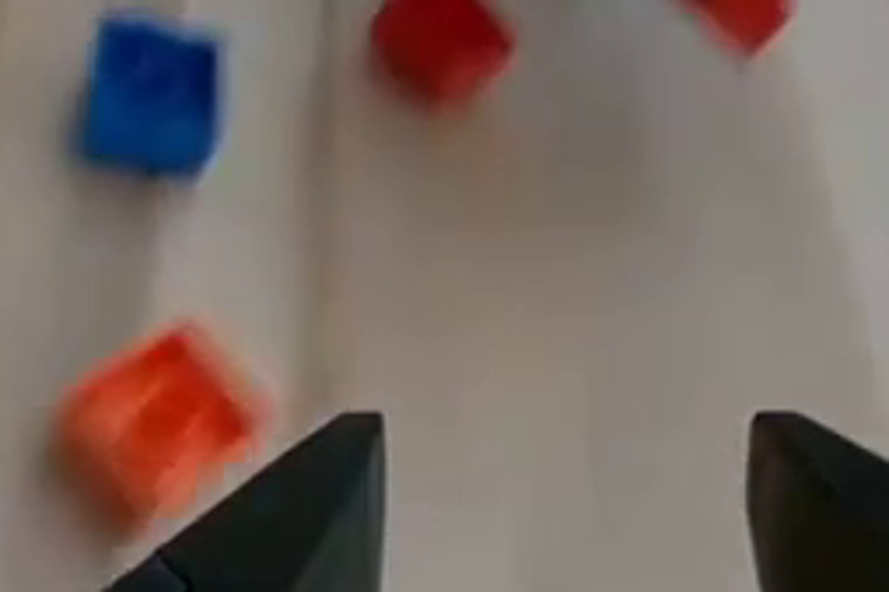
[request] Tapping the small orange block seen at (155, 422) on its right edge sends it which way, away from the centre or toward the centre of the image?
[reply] away from the centre
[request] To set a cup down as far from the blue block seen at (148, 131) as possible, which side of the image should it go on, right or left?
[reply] right
